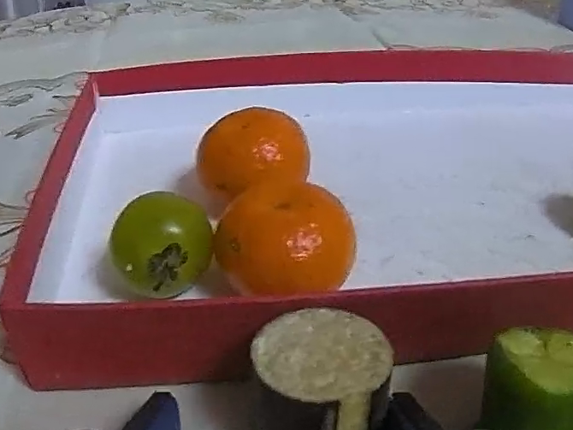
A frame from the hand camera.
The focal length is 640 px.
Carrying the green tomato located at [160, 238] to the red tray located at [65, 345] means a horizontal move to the left in the frame.
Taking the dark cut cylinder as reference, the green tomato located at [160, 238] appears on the left side in the photo.
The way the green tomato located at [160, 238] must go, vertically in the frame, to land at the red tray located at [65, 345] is down.
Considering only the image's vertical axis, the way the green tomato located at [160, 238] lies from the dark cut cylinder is up.
